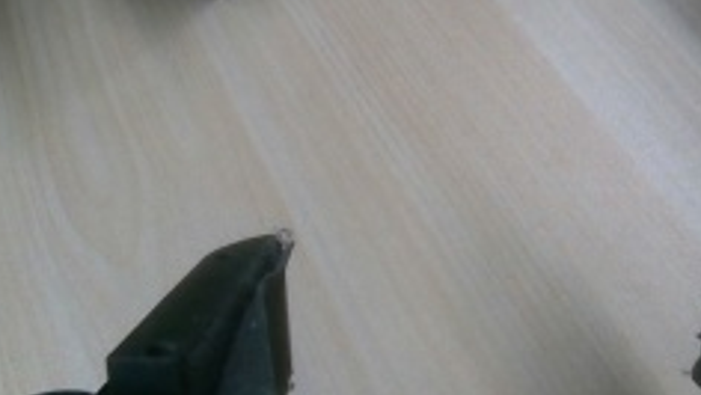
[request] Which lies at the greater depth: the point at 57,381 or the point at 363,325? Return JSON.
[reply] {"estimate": "point at 57,381"}
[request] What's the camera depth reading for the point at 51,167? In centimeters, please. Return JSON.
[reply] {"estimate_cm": 22.1}
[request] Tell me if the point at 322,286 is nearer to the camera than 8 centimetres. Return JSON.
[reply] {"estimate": false}
